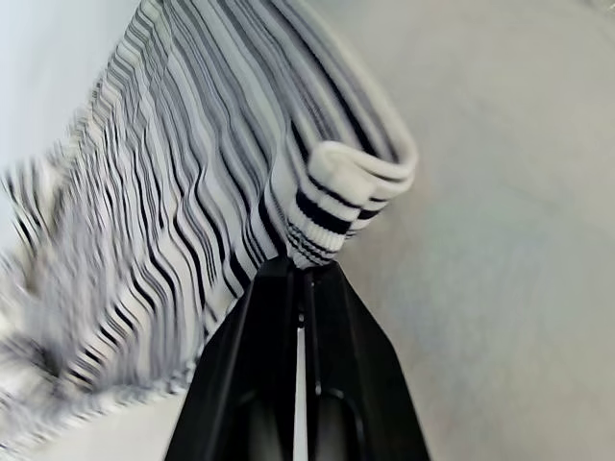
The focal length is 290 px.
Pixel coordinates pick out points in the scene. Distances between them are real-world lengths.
Report the point-to-point distance between point (404, 325) and point (318, 306). A rough figure will do. Write numbers in words. Four centimetres
Report the point-to-point distance between point (151, 38) and point (291, 317). A rough figure will do. Write numbers in words. Twenty-two centimetres
Report the point-to-point distance between point (122, 175) and point (148, 53). A rough figure will do. Write numbers in words. Eight centimetres
What is the depth value of point (318, 306)? A rough figure will do. Write numbers in words. Seven centimetres
Is point (122, 175) at less than 50 centimetres from the camera? Yep
Quick one: depth of point (151, 38)? A rough figure will do. Write numbers in words. Nineteen centimetres
Which is nearer to us in this shot, point (404, 325) or point (206, 190)? Point (404, 325)
